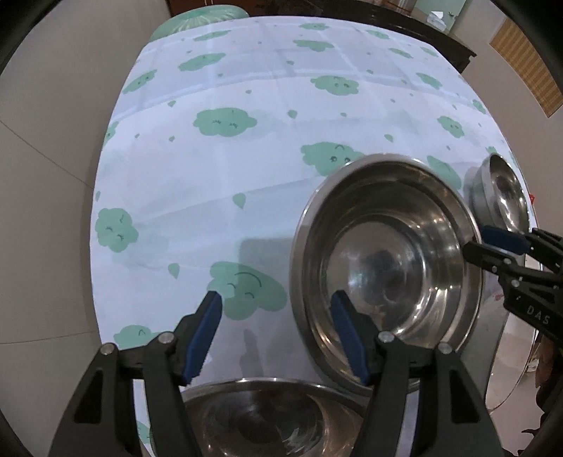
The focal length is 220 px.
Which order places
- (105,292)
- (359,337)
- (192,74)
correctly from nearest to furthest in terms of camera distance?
(359,337)
(105,292)
(192,74)

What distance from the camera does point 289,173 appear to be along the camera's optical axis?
0.634 feet

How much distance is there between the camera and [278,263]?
17.8 cm

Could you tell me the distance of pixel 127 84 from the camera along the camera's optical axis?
225 mm

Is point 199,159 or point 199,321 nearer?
point 199,321

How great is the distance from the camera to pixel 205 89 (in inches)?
8.49

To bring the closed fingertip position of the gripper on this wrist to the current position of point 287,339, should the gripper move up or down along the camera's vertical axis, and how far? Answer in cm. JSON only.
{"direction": "down", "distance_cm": 4.8}

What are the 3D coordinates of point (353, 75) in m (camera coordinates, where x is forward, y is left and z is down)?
(0.230, -0.113, -0.240)

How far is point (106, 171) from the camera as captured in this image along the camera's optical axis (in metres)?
0.192

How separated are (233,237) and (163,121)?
174mm

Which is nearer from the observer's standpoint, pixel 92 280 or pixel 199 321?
pixel 199 321

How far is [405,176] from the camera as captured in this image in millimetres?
146

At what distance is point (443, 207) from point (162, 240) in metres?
0.256

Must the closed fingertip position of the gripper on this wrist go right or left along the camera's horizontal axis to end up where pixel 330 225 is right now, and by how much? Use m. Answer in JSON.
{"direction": "right", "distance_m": 0.042}

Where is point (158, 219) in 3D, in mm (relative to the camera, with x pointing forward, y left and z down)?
(182, 111, -20)

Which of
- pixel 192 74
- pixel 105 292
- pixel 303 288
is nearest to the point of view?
pixel 303 288

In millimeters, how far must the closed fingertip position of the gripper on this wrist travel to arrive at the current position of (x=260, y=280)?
47

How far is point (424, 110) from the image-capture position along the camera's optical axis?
224mm

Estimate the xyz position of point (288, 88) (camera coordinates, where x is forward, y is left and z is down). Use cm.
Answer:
(21.8, -1.5, -18.9)

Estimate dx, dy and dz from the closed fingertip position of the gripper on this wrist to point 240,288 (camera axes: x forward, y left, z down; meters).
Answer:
(0.043, 0.029, 0.005)

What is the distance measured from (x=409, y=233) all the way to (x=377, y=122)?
140mm

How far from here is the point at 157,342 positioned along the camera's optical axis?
0.227ft

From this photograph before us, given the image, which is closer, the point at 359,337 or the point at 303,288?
the point at 359,337

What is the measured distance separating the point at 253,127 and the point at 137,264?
180mm

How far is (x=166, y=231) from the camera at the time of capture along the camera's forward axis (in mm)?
180

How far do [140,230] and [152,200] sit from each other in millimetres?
31

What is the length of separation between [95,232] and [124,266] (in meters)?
0.063
